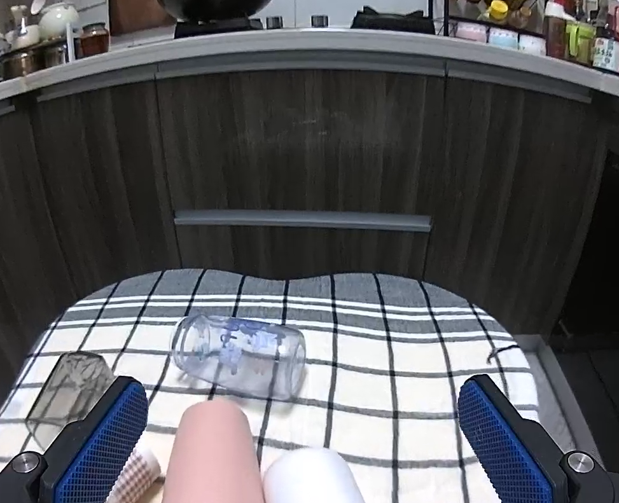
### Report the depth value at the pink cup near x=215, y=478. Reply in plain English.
The z-distance from the camera to the pink cup near x=215, y=478 is 21.3 centimeters.

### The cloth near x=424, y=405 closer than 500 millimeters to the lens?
Yes

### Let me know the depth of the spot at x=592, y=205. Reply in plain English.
The spot at x=592, y=205 appears at a camera distance of 73.6 centimeters.

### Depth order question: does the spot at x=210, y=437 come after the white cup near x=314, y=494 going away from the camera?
Yes

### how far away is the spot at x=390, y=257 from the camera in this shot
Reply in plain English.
The distance from the camera to the spot at x=390, y=257 is 88.7 centimeters.

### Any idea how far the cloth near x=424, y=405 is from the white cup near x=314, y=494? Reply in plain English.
Straight-line distance, the cloth near x=424, y=405 to the white cup near x=314, y=494: 17.4 centimeters.

